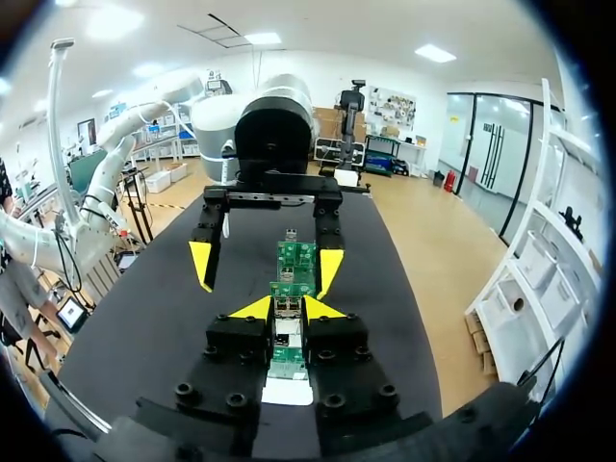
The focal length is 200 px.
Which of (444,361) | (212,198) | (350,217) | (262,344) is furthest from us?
(444,361)

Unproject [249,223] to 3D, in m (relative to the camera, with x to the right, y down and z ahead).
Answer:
(-0.134, -0.003, 0.587)

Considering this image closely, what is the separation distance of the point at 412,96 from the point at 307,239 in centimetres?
447.1

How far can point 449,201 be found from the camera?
2.81 metres

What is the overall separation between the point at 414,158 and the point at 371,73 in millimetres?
2051

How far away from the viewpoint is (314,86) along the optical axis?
3.29 meters

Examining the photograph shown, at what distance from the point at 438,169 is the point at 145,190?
5.89m

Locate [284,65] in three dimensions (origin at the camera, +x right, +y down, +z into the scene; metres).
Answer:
(-0.221, -3.149, 3.127)

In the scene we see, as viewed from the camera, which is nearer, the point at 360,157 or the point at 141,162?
the point at 360,157

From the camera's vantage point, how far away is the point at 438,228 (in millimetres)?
2035

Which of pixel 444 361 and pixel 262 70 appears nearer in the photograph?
pixel 444 361

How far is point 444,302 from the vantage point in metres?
1.15

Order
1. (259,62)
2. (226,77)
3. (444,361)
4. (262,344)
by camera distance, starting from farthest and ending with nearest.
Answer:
(226,77), (259,62), (444,361), (262,344)

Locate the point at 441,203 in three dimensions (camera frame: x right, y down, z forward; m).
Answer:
(2.373, -0.346, 2.691)

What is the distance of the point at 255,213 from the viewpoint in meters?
0.64

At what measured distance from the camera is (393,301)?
0.36 meters

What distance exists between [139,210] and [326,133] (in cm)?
315.1

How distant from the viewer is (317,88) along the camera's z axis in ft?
10.81

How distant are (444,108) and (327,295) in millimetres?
5050

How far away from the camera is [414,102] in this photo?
125.09 inches

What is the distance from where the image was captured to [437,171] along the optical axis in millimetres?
3502

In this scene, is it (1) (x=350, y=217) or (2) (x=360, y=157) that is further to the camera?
(2) (x=360, y=157)

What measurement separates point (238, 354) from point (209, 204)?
0.485 ft
